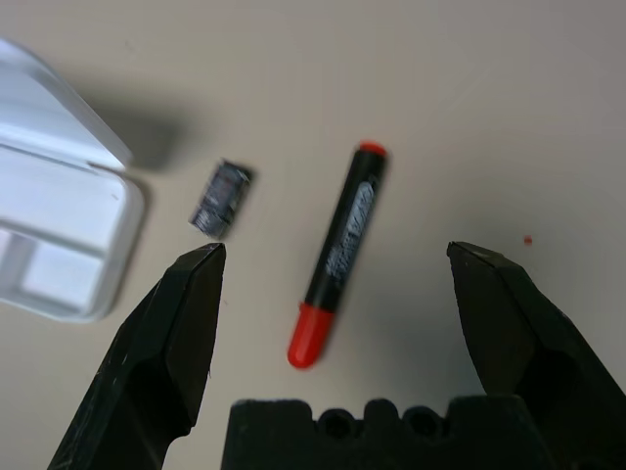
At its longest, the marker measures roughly 127 mm.
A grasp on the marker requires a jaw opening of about 19 mm.
